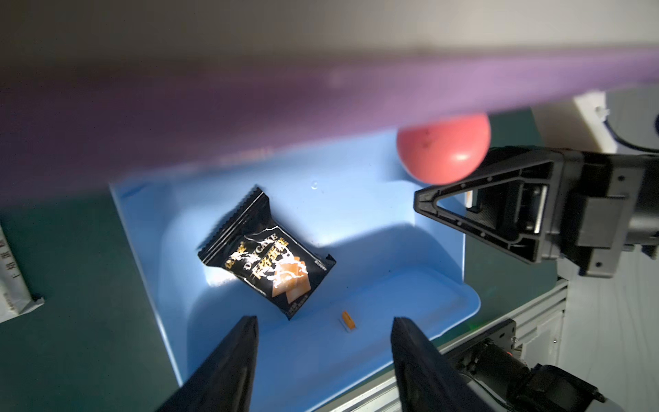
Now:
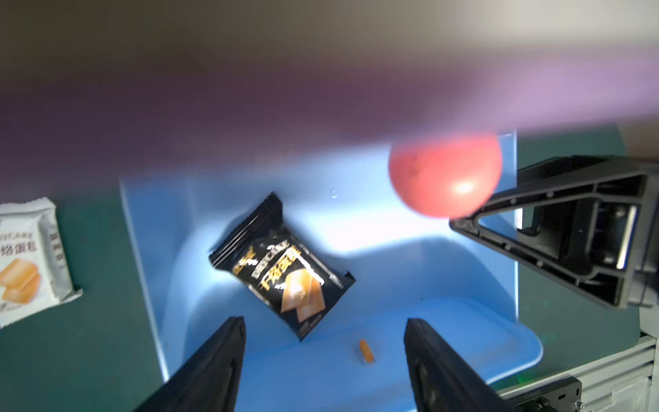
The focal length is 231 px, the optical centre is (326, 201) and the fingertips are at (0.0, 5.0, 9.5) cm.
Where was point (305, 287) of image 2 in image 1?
[293, 273]
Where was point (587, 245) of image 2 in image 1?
[515, 217]
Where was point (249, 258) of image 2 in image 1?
[240, 252]
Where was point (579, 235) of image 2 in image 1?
[510, 209]
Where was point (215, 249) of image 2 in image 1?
[204, 246]
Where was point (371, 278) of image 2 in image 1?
[350, 259]
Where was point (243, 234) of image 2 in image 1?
[232, 230]
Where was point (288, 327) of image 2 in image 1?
[279, 309]
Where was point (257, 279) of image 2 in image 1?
[249, 271]
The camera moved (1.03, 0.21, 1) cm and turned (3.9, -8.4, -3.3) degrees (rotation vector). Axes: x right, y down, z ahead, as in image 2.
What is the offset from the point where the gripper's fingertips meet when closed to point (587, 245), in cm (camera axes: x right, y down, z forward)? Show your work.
Same point in image 1: (515, 217)
Lens distortion: small
Corrected for the turn = (515, 217) rotated by (-3.9, 8.4, 3.3) degrees = (580, 250)
Shift in x = 580 - 587 = -7 px, too small to triangulate
Depth by eye ≈ 11.2 cm
Right of the camera = (x - centre x) * depth / focal length = (587 - 326) * 11.2 / 231 = 12.7 cm
Down from the camera = (y - centre y) * depth / focal length = (245 - 201) * 11.2 / 231 = 2.1 cm
From the fingertips = (right, down, depth) - fingertips = (12.7, 2.1, 11.2) - (0.0, 5.0, 9.5) = (12.7, -2.9, 1.7) cm
Is that point where the fingertips would close? no
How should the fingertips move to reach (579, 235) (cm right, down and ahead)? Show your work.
Same point in image 1: (510, 209)
Lens distortion: small
Corrected for the turn = (510, 209) rotated by (-3.9, 8.4, 3.3) degrees = (573, 240)
Shift in x = 573 - 579 = -6 px, too small to triangulate
Depth by eye ≈ 11.5 cm
Right of the camera = (x - centre x) * depth / focal length = (579 - 326) * 11.5 / 231 = 12.6 cm
Down from the camera = (y - centre y) * depth / focal length = (235 - 201) * 11.5 / 231 = 1.7 cm
From the fingertips = (right, down, depth) - fingertips = (12.6, 1.7, 11.5) - (0.0, 5.0, 9.5) = (12.6, -3.3, 2.0) cm
Is that point where the fingertips would close? no
